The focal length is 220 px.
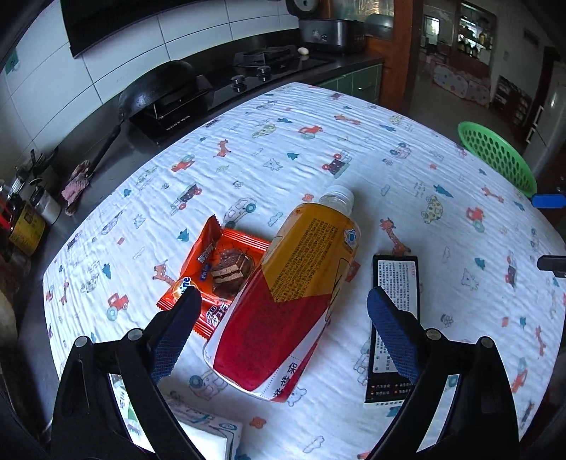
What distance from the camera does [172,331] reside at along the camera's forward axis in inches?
2.93

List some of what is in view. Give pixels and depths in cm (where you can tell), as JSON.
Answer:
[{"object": "plastic bottle", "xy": [289, 294], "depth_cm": 12.7}, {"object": "black box", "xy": [398, 283], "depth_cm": 16.4}, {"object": "white tissue pack", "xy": [208, 439]}, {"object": "orange snack wrapper", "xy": [219, 265], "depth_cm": 19.7}, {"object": "patterned tablecloth", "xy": [319, 148], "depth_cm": 30.3}]

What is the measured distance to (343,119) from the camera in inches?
13.77

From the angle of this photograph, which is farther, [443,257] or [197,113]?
[197,113]

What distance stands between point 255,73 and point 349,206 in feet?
2.296

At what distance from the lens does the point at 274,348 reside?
109 millimetres

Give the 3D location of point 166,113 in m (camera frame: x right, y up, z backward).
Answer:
(-0.347, 0.336, -0.505)

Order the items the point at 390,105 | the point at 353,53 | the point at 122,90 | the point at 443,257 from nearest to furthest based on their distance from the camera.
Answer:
the point at 443,257 < the point at 122,90 < the point at 353,53 < the point at 390,105

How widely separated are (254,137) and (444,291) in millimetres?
344

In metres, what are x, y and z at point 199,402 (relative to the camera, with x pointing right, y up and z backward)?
(-0.077, -0.157, -0.138)

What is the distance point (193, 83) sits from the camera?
52.6cm

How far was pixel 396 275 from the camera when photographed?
16.8 centimetres

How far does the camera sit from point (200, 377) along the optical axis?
15.3cm

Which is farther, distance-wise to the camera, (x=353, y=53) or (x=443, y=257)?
(x=353, y=53)

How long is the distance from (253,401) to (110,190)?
1.523 feet

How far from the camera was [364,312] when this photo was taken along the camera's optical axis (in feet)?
0.570

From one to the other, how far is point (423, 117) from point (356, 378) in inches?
101.41

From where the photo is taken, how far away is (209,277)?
7.34 inches
